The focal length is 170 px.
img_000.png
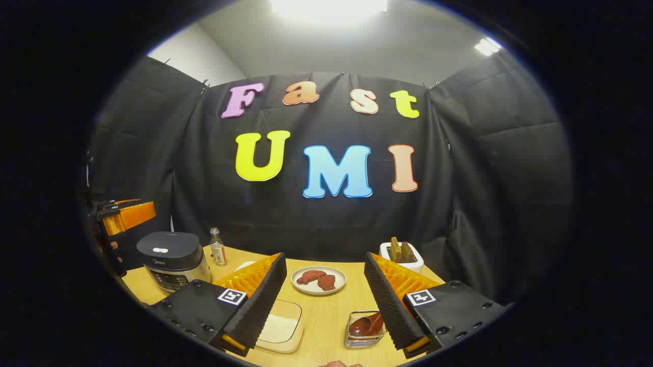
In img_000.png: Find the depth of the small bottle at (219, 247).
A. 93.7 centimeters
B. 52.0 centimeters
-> B
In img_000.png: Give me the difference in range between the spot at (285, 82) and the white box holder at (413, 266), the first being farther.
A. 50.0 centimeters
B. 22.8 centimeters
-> A
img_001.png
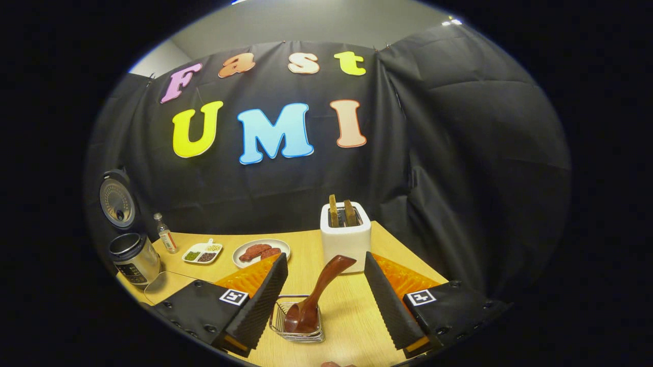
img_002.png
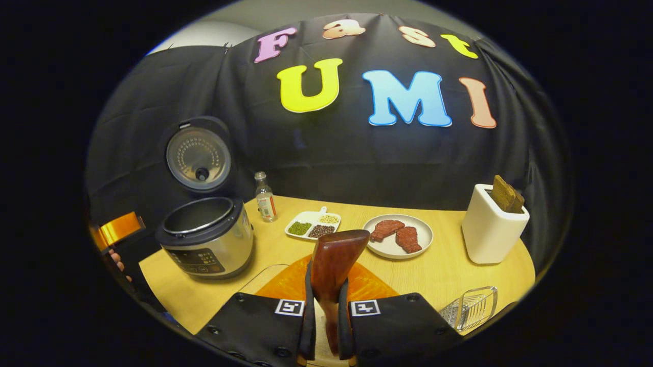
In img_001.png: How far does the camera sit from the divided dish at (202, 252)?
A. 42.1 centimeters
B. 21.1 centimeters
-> A
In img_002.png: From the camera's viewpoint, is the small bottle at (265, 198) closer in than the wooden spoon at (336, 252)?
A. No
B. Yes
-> A
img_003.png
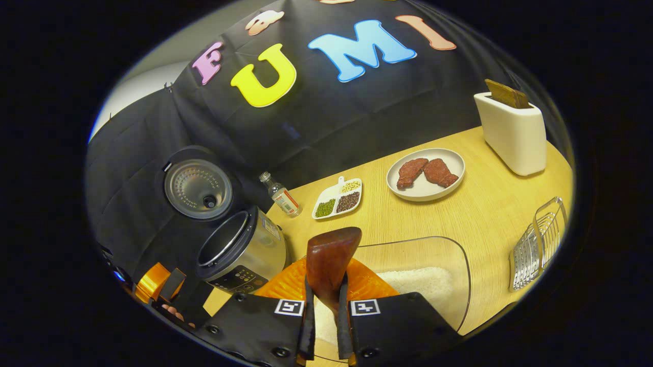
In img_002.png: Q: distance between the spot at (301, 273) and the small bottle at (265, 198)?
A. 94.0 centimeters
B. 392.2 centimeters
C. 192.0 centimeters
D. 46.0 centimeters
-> D
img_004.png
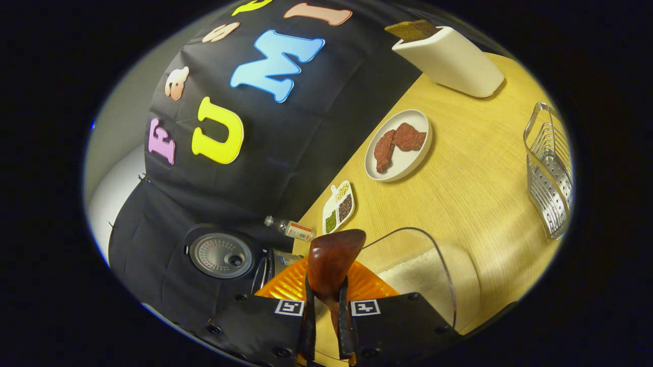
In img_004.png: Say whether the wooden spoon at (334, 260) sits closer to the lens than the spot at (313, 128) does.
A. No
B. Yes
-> B
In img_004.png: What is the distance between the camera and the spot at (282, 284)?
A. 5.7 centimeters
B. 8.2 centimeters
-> B
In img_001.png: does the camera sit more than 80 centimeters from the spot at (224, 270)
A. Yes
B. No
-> B
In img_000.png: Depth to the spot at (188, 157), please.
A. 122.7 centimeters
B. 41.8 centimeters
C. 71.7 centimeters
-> C
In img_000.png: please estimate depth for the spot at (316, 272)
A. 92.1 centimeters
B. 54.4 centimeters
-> B
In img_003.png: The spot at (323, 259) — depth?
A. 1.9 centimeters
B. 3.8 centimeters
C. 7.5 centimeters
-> C
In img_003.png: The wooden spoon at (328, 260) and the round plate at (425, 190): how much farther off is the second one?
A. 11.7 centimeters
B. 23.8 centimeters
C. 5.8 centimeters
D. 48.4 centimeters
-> B
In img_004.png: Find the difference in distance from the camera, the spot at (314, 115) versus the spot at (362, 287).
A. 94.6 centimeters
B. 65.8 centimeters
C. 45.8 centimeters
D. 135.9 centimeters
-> C
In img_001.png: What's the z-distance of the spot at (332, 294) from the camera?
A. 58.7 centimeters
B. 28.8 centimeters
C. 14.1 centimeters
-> B
